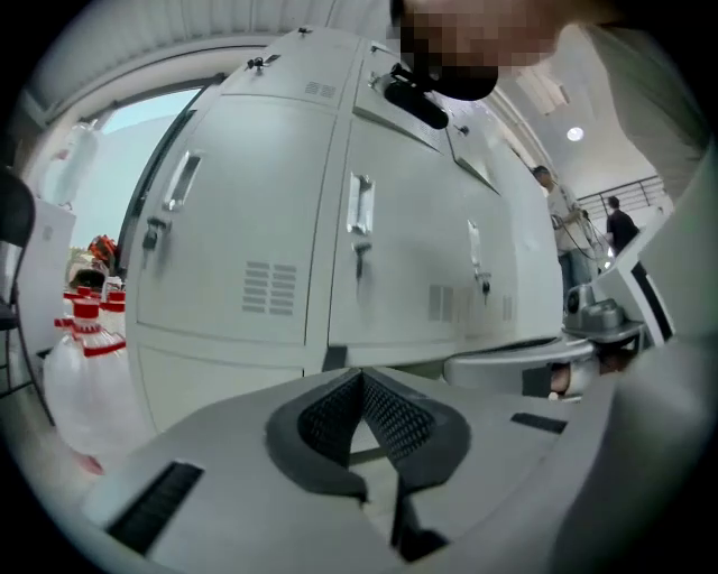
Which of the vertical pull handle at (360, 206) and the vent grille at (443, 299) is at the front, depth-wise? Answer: The vertical pull handle.
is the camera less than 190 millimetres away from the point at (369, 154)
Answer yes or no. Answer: No.
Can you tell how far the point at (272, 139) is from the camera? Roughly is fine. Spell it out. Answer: One hundred eighty-six millimetres.
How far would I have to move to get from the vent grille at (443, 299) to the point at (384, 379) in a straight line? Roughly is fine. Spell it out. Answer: Two hundred fifty-five millimetres.
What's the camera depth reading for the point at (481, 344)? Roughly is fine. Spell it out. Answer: Three hundred forty-eight millimetres.
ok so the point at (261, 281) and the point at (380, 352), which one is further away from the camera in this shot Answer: The point at (380, 352).
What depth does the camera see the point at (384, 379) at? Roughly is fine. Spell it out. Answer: Eighty-nine millimetres.
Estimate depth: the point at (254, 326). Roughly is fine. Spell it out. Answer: One hundred ninety millimetres.
